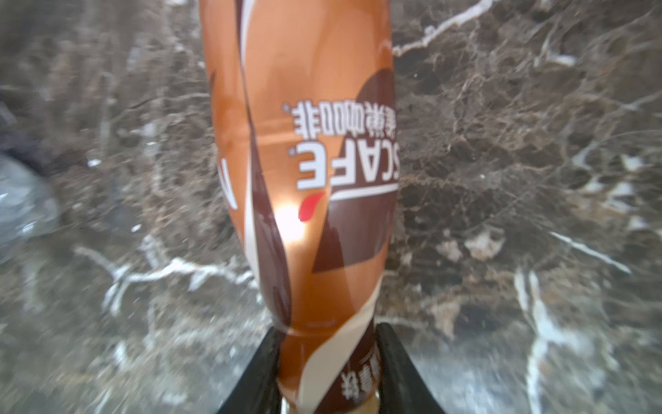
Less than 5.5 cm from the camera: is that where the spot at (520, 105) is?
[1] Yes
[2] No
2
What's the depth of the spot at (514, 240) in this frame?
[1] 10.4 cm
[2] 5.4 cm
1
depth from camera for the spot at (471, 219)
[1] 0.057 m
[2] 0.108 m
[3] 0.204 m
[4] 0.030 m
2
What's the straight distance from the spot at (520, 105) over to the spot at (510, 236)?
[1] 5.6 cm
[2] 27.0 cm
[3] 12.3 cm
1
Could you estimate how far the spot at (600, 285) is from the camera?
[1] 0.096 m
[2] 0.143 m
1
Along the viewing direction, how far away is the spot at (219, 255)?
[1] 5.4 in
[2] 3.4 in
1
